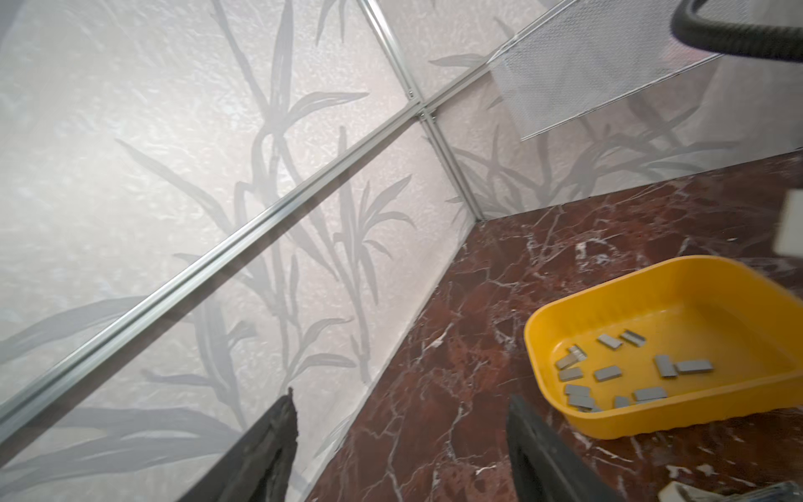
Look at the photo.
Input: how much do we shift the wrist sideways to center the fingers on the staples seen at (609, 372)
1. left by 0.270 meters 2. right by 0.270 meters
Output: 2.
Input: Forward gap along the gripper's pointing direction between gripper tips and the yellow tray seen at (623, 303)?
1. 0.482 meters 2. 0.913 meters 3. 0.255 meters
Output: 3.
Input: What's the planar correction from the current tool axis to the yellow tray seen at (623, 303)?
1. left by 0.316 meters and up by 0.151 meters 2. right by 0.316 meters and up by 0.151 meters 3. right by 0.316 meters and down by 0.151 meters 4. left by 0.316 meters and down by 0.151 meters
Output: 3.
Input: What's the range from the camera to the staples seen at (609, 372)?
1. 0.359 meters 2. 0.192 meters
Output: 1.
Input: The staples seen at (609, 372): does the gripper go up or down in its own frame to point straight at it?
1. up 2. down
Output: 2.
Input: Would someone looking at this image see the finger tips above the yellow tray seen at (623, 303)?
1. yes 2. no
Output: 2.
